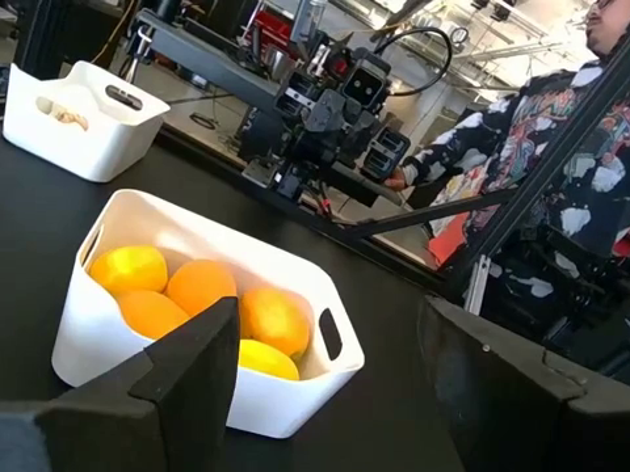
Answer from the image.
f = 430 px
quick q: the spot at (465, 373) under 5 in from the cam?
yep
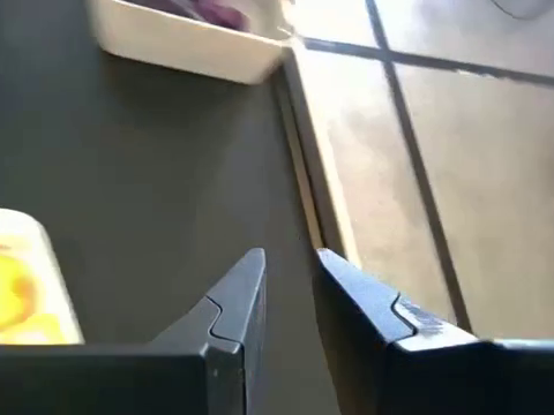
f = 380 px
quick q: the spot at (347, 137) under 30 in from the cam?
nope
